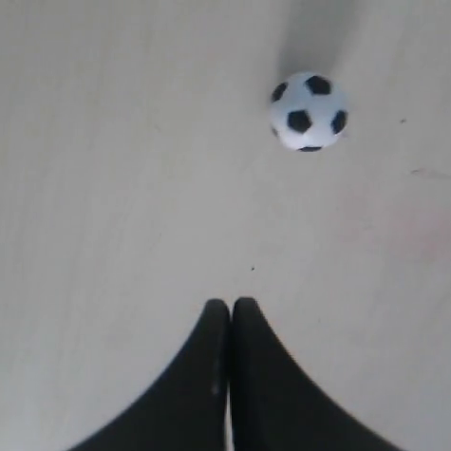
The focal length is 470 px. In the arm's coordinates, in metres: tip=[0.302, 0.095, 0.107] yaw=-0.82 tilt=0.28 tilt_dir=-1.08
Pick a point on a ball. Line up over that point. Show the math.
Ball: at (309, 111)
Going straight down, the gripper lands at: (164, 173)
Offset right in the image ≈ 0.056 m
Offset up in the image ≈ 0.035 m
Image right, in the arm's axes = (cos(yaw), sin(yaw)) = (cos(-0.82), sin(-0.82)) = (0.682, -0.731)
Image up, in the arm's axes = (-sin(yaw), cos(yaw)) = (0.731, 0.682)
Move = offset right × image right + offset up × image up = 0.056 × (0.682, -0.731) + 0.035 × (0.731, 0.682) = (0.064, -0.017) m
Goal = tip + move = (0.302, 0.095) + (0.064, -0.017) = (0.366, 0.078) m
Length of the move = √(0.064² + (-0.017)²) = 0.066 m
Lined up before the move (within 0.02 m)? 0.066 ≥ 0.02, so no
